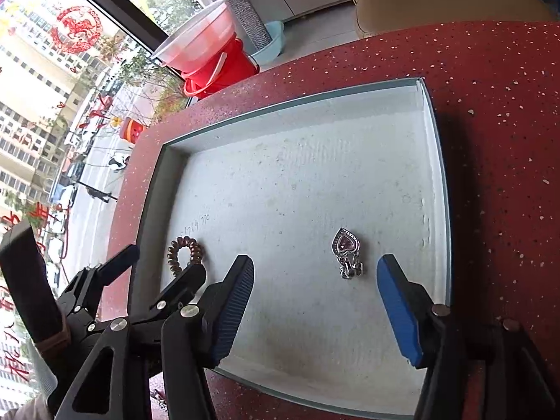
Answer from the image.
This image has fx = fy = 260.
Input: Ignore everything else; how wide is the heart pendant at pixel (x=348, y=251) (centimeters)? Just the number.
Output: 1.7
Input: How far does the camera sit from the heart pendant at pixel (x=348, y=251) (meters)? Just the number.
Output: 0.164
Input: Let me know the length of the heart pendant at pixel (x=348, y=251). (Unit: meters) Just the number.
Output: 0.033
